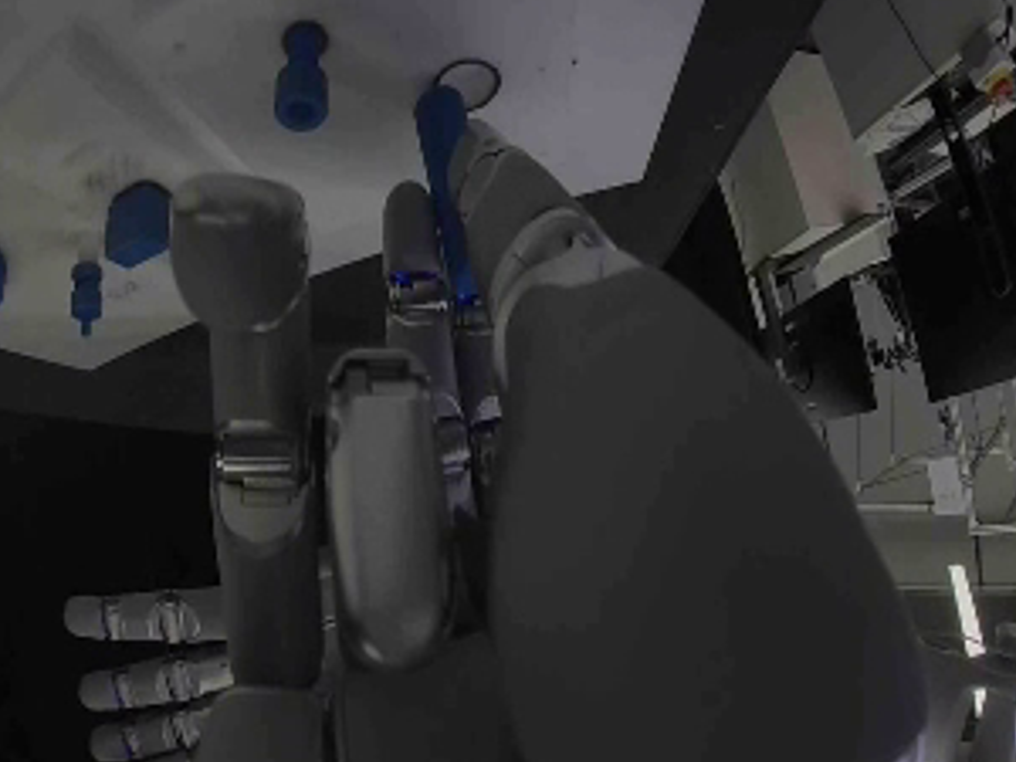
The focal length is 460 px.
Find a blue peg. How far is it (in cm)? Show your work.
Position in the image: (306, 69)
Opposite edges: (301, 22), (301, 133)
Apparent size = 133 - 22 = 111 px
Real size ≈ 2.4 cm
Depth = focal length * real size / apparent size = 460 * 2.4 / 111 = 9.9 cm
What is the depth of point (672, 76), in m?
0.171
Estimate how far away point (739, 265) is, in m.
1.408
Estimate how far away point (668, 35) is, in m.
0.148
